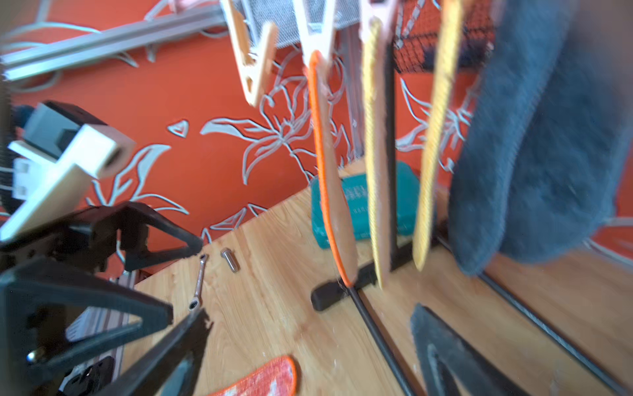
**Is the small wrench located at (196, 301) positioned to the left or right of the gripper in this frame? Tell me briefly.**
For the small wrench located at (196, 301), it's left.

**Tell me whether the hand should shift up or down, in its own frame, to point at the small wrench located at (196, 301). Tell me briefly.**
Go down.

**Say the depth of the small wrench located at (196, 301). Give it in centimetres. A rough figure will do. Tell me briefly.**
Approximately 43cm.

